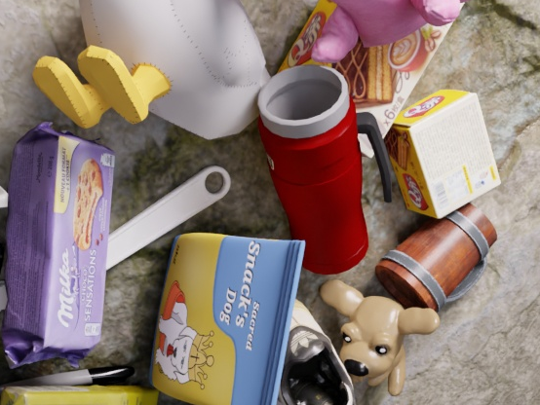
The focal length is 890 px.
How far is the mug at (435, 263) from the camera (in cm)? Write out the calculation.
Edge pixels: (391, 297), (489, 220)
Real size parallel to the image plane ≈ 13.4 cm
Size in pixels = √((489 - 391)² + (297 - 220)²) = 125 px
Distance = focal length × real size / size in pixels = 890 × 13.4 / 125 = 95.4 cm
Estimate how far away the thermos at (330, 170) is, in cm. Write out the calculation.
Edge pixels: (289, 68), (358, 263)
Real size parallel to the image plane ≈ 19.0 cm
Size in pixels = √((358 - 289)² + (263 - 68)²) = 207 px
Distance = focal length × real size / size in pixels = 890 × 19.0 / 207 = 81.7 cm
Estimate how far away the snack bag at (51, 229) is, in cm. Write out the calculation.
Edge pixels: (48, 122), (31, 363)
Real size parallel to the image plane ≈ 20.8 cm
Size in pixels = √((48 - 31)² + (363 - 122)²) = 242 px
Distance = focal length × real size / size in pixels = 890 × 20.8 / 242 = 76.5 cm
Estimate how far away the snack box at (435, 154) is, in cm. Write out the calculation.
Edge pixels: (425, 96), (457, 209)
Real size parallel to the image plane ≈ 12.1 cm
Size in pixels = √((457 - 425)² + (209 - 96)²) = 117 px
Distance = focal length × real size / size in pixels = 890 × 12.1 / 117 = 92.0 cm
